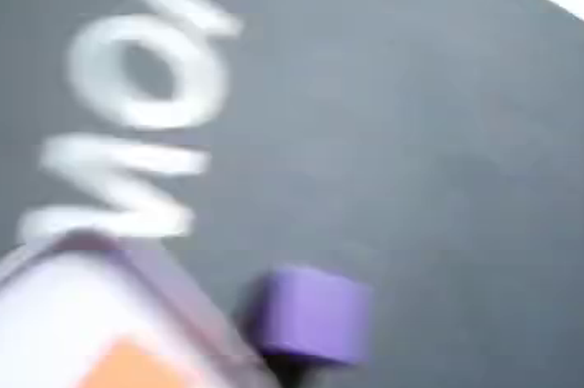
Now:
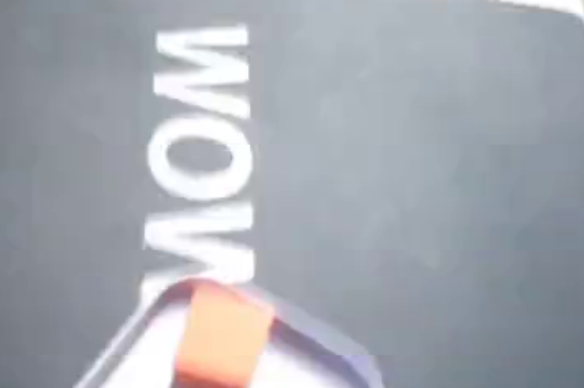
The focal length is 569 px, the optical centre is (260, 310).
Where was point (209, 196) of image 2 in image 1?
[148, 124]
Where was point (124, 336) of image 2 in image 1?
out of view
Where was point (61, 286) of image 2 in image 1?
out of view
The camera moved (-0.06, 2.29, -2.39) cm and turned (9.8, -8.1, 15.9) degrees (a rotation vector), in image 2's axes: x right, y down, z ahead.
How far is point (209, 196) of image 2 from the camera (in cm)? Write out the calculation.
Match in image 1: (148, 124)
Lens distortion: small
Without the rotation = (148, 124) rotated by (-9.8, 8.1, -15.9) degrees = (201, 253)
Parallax in y = 253 - 196 = 57 px
Pixels from centre = 253 - 310 = -57 px
Depth = (focal length × move down - pixels from centre × move ahead) / parallax = (569 × 2.29 - (-57) × (-2.39)) / 57 = (1303.01 - 136.23) / 57 = 1166.78 / 57 = 20.5 cm
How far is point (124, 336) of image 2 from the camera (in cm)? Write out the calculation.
Match in image 1: out of view, so can't triangulate
Depth ≈ 16.9 cm
